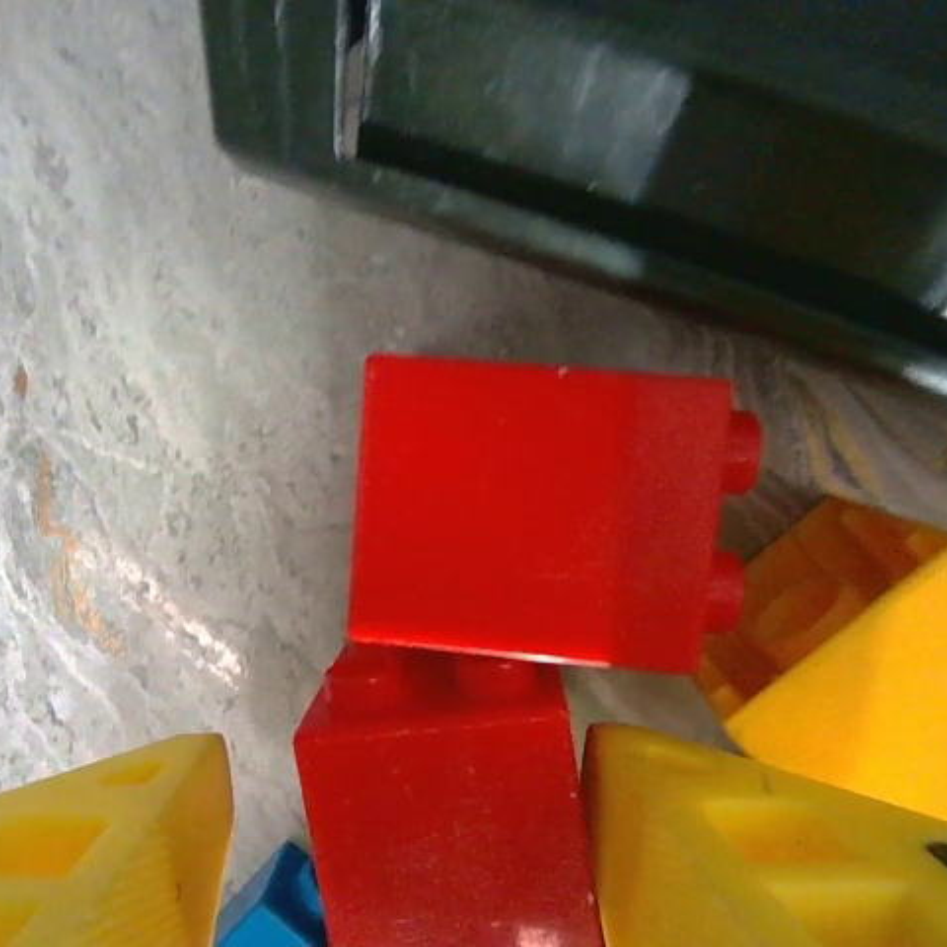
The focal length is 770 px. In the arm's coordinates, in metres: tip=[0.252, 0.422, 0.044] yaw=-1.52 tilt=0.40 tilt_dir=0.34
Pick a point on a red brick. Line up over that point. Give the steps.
Red brick: pixel (437, 869)
Spot straight below the gripper: (408, 766)
Error right in the picture ≈ 0.004 m
Error up in the picture ≈ -0.007 m
Picture right, in the arm's axes = (cos(yaw), sin(yaw)) = (cos(-1.52), sin(-1.52)) = (0.051, -0.999)
Picture up, in the arm's axes = (-sin(yaw), cos(yaw)) = (0.999, 0.051)
Move = error right × picture right + error up × picture up = 0.004 × (0.051, -0.999) + (-0.007) × (0.999, 0.051) = (-0.007, -0.004) m
Goal = tip + move = (0.252, 0.422) + (-0.007, -0.004) = (0.245, 0.418) m
Length of the move = √((-0.007)² + (-0.004)²) = 0.008 m
Already lined up (within 0.02 m)? 0.008 < 0.02, so yes
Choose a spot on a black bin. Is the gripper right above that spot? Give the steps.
Black bin: pixel (654, 139)
Spot straight below the gripper: (408, 766)
Error right in the picture ≈ 0.025 m
Error up in the picture ≈ 0.067 m
Picture right, in the arm's axes = (cos(yaw), sin(yaw)) = (cos(-1.52), sin(-1.52)) = (0.051, -0.999)
Picture up, in the arm's axes = (-sin(yaw), cos(yaw)) = (0.999, 0.051)
Move = error right × picture right + error up × picture up = 0.025 × (0.051, -0.999) + 0.067 × (0.999, 0.051) = (0.068, -0.022) m
Goal = tip + move = (0.252, 0.422) + (0.068, -0.022) = (0.320, 0.400) m
Length of the move = √(0.068² + (-0.022)²) = 0.071 m
Lined up (within 0.02 m)? 0.071 ≥ 0.02, so no
